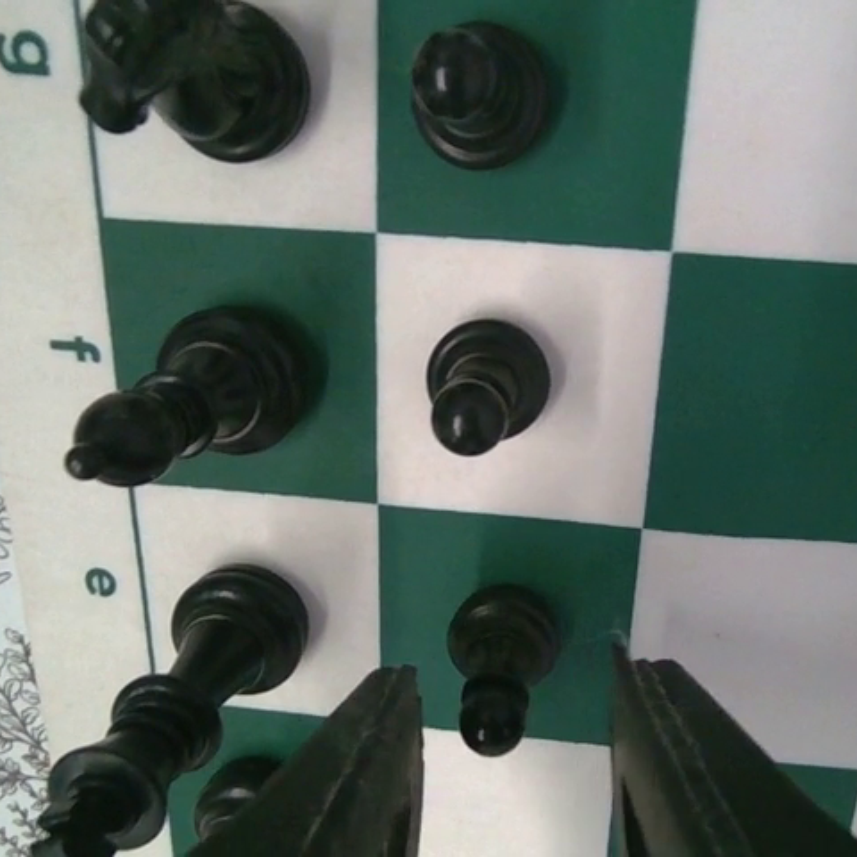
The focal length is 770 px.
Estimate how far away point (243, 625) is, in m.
0.106
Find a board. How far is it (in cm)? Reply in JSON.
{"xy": [827, 393], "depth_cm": 9.8}
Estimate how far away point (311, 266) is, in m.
0.099
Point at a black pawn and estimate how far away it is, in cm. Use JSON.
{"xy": [502, 647], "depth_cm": 10.3}
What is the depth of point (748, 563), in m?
0.106
